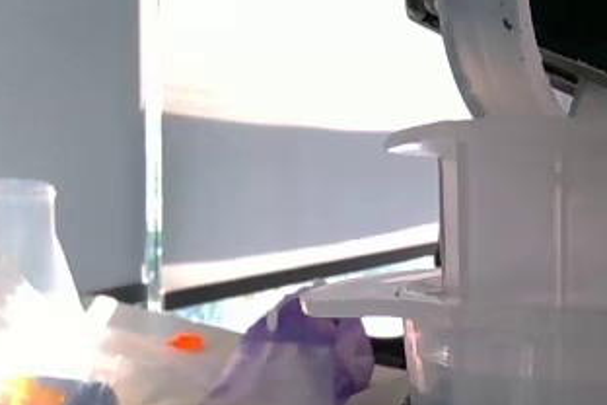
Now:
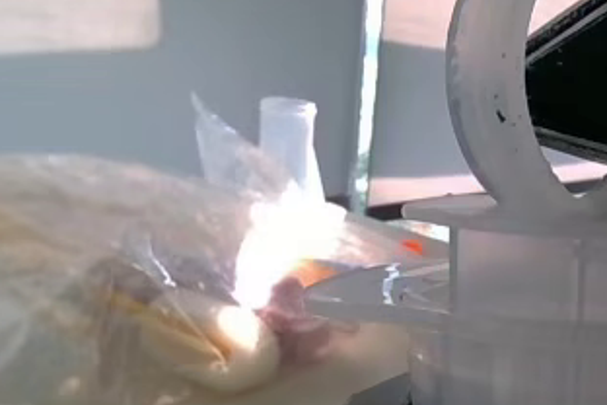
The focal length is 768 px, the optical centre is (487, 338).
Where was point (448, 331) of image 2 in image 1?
moved
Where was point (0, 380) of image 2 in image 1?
out of view
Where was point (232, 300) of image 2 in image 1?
out of view
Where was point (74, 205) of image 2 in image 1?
out of view
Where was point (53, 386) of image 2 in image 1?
out of view
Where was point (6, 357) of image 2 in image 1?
out of view
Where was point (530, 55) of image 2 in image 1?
on the gripper
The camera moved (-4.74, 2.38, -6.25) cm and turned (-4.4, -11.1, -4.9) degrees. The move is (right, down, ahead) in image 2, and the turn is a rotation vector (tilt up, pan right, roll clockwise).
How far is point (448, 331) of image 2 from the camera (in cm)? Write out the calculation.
In image 1: it moved, so can't triangulate
Depth by eye ≈ 8.0 cm
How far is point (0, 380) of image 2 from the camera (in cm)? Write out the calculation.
In image 1: out of view, so can't triangulate
Depth by eye ≈ 36.9 cm
